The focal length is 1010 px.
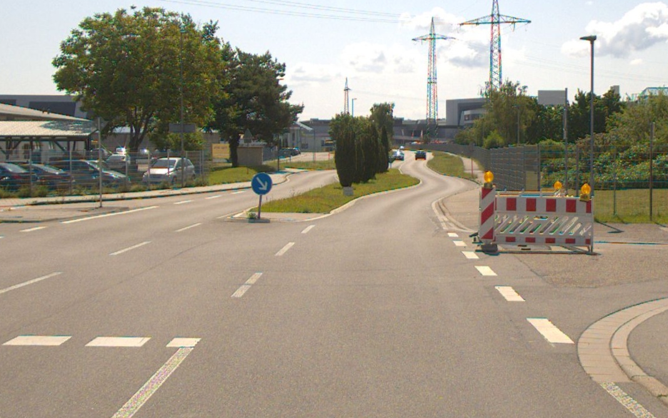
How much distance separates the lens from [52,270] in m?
15.6

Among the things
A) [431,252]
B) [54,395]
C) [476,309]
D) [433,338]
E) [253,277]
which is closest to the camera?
[54,395]

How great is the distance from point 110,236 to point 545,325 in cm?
1435

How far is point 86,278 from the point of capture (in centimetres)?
1453

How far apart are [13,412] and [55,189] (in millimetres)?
40185

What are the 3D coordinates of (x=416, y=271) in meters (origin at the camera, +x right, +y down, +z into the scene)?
(1.27, 0.92, 15.49)

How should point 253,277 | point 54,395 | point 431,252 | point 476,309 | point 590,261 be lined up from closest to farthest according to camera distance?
point 54,395
point 476,309
point 253,277
point 590,261
point 431,252

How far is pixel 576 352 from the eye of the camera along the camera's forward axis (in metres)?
8.91

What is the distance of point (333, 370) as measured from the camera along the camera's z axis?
26.4ft

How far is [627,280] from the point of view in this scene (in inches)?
580

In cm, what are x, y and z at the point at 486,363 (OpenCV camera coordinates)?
(124, 120, 823)

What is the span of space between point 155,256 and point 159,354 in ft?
29.9

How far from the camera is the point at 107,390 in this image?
720 cm

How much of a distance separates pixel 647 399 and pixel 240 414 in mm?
2823

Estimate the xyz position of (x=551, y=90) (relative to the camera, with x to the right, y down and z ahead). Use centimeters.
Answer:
(652, -339, 2996)

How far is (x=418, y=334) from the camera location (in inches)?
388

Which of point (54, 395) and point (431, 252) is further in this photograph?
point (431, 252)

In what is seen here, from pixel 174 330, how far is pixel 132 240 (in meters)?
11.7

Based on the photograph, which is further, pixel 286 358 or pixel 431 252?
pixel 431 252

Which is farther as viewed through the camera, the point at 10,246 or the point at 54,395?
the point at 10,246

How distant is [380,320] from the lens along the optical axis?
10634 mm

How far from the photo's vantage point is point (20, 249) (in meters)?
19.5

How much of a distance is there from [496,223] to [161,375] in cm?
1779
